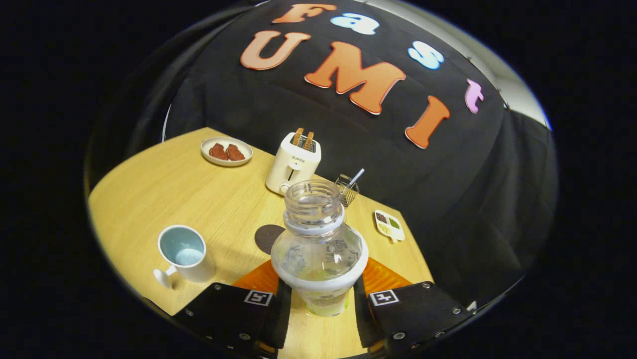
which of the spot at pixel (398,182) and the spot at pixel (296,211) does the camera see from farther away spot at pixel (398,182)
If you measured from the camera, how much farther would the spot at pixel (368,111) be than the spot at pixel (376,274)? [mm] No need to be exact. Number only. 493
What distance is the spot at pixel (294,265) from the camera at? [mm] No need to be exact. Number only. 86
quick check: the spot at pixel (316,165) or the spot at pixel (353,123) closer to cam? spot at pixel (316,165)
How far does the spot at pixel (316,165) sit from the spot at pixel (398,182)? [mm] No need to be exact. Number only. 500
